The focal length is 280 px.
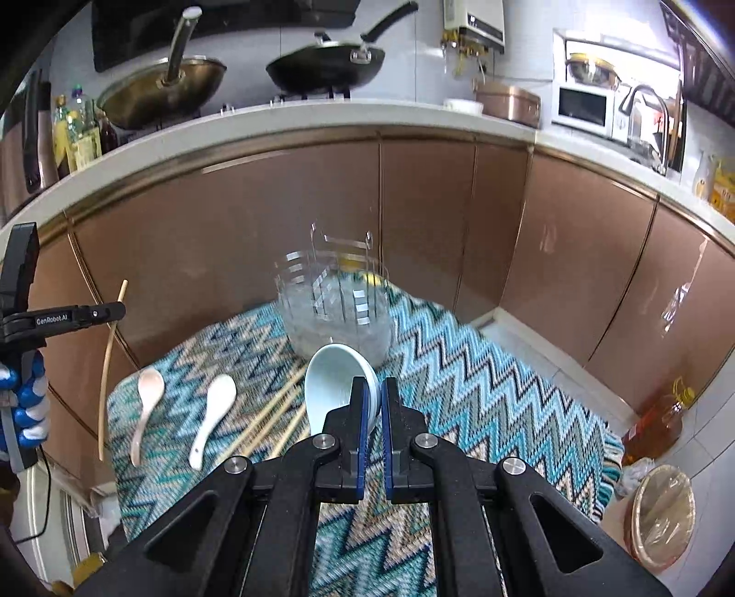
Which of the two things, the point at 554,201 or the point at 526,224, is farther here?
the point at 526,224

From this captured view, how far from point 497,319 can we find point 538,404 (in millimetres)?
886

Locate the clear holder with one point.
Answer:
(336, 312)

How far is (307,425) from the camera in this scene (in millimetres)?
312

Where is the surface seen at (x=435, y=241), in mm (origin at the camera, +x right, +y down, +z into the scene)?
(156, -182, 696)

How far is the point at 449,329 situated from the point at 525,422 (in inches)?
7.57

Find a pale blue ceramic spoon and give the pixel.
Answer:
[336,381]

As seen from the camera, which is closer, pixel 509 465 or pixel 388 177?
pixel 509 465

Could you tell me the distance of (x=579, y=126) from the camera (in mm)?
842

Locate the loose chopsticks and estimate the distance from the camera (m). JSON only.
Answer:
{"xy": [268, 425], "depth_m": 0.309}

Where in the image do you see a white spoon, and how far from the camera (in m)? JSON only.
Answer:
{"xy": [214, 413], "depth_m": 0.307}

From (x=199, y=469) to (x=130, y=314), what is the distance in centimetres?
30.4

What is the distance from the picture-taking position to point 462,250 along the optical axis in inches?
30.57

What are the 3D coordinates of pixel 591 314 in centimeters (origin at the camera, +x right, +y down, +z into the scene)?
(72.8, 0.4, 74.7)

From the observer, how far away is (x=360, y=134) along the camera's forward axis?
0.434 meters

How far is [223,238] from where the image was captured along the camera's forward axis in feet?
1.329

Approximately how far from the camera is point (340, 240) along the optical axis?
54.1 cm

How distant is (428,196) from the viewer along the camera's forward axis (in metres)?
0.602

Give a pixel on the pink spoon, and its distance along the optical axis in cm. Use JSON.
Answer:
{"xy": [147, 404], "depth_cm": 30.0}

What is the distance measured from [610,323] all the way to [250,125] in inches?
41.98

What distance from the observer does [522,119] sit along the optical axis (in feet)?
3.045

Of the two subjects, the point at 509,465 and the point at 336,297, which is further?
the point at 336,297
